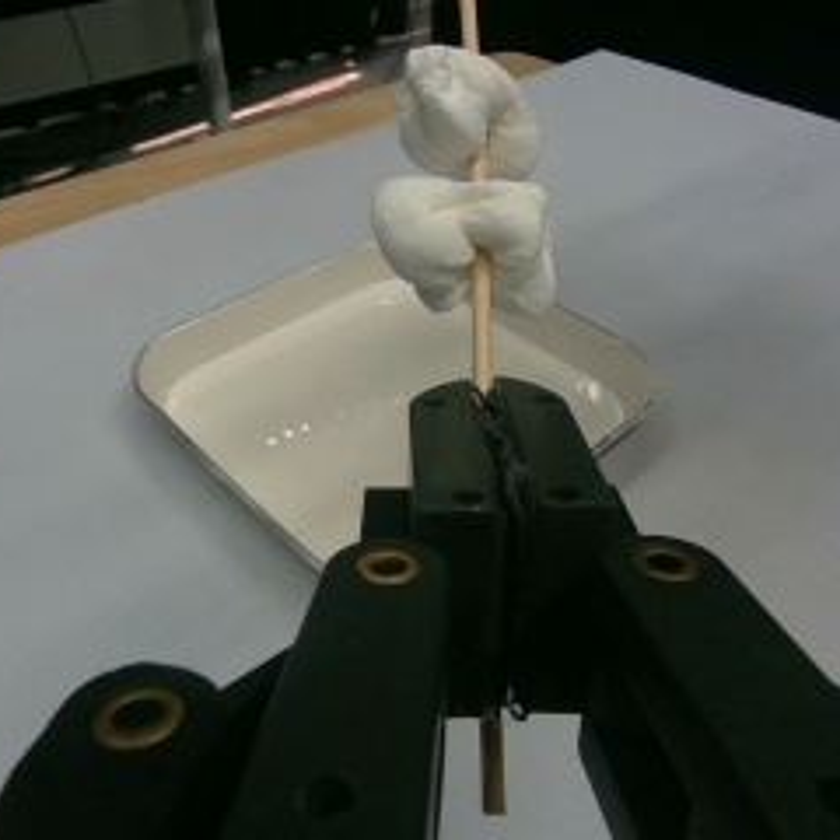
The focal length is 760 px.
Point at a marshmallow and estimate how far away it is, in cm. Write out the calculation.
Position in the image: (442, 218)
Edge pixels: (378, 242), (546, 249)
Apparent span = sqrt((546 - 378)^2 + (249 - 242)^2) = 168 px
Real span ≈ 2.1 cm
Distance = focal length * real span / apparent span = 760 * 2.1 / 168 = 9.5 cm
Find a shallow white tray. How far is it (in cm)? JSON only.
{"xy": [281, 379], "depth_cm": 29.7}
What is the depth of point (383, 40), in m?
2.504
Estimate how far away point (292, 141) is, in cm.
51.4
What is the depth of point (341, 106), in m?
0.555
